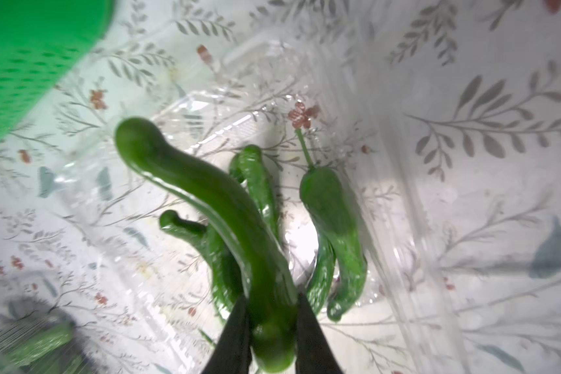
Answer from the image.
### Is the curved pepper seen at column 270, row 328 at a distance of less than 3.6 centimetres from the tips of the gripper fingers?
Yes.

